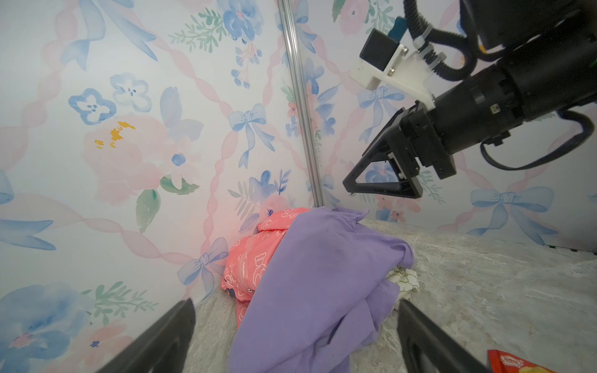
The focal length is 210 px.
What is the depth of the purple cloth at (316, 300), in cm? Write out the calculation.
Real size ≈ 21.2 cm
Edge pixels: (263, 275), (378, 330)
Size in pixels = √((378 − 263)² + (330 − 275)²) = 127 px
Distance = focal length × real size / size in pixels = 210 × 21.2 / 127 = 35.1 cm
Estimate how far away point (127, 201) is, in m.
0.437
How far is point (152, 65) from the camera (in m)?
0.460
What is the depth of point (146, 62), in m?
0.452
